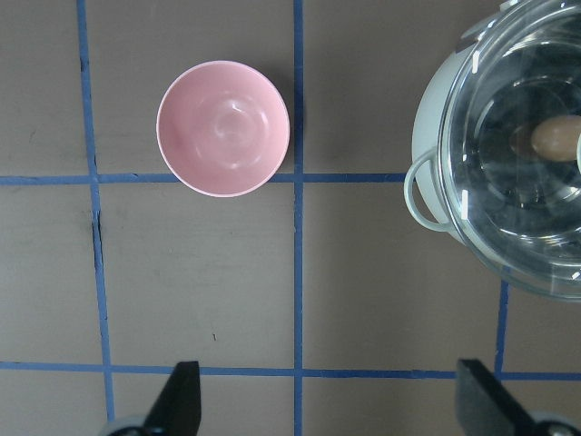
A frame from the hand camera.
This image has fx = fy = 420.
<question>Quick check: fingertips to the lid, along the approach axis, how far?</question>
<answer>Approximately 263 mm.</answer>
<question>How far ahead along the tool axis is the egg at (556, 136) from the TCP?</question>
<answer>Approximately 239 mm.</answer>
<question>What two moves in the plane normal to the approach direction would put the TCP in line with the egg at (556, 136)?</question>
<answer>231 mm to the right and 109 mm up.</answer>
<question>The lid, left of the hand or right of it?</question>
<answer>Right.</answer>
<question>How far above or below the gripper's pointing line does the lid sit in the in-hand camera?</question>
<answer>50 mm up.</answer>
